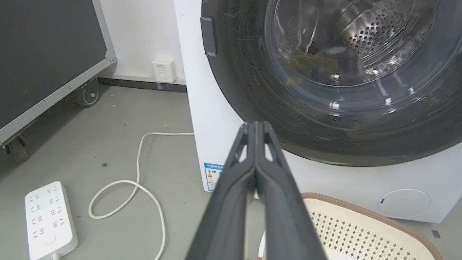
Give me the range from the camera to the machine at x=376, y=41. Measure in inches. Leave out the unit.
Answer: 16.9
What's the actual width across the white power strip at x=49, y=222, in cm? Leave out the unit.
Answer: 10.8
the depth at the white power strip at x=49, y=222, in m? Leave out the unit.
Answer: 0.613
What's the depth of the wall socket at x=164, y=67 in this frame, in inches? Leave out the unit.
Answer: 44.6
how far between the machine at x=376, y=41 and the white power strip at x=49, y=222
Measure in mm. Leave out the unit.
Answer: 854
